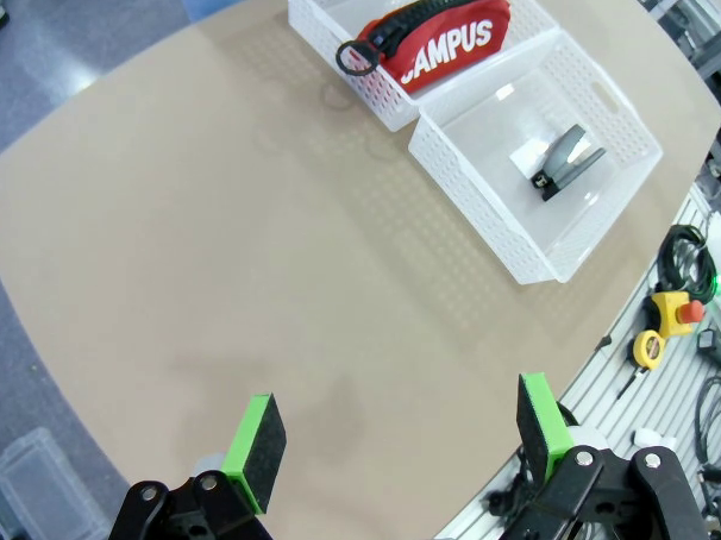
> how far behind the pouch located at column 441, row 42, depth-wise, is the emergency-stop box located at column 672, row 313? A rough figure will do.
Around 16 centimeters
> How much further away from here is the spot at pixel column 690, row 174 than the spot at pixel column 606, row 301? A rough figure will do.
Around 11 centimeters
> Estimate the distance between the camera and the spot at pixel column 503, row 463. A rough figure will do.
Around 39 centimeters
